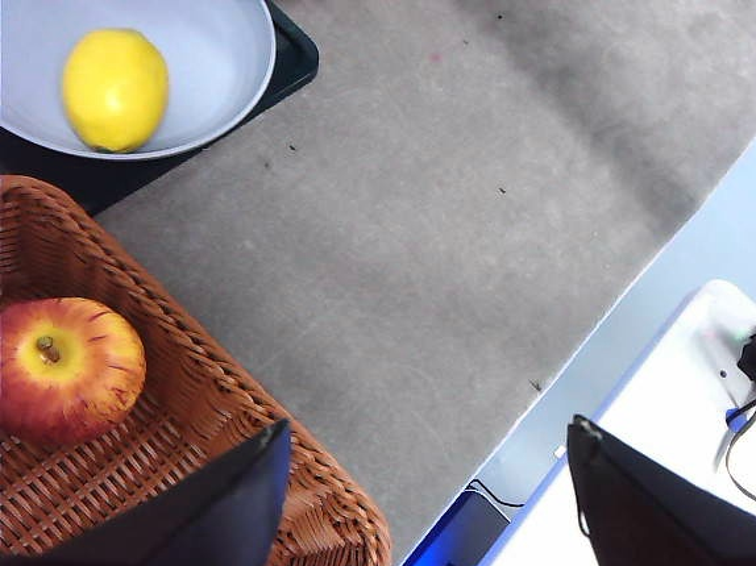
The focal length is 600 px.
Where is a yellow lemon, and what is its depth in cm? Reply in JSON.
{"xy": [115, 87], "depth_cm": 35.8}
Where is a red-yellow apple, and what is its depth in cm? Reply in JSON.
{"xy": [65, 369], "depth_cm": 27.5}
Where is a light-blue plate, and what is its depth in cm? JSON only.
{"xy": [224, 54], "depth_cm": 44.8}
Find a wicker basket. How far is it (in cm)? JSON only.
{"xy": [199, 435], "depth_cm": 33.7}
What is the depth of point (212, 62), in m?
0.44
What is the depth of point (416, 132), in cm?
48.3
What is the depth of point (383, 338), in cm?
41.1
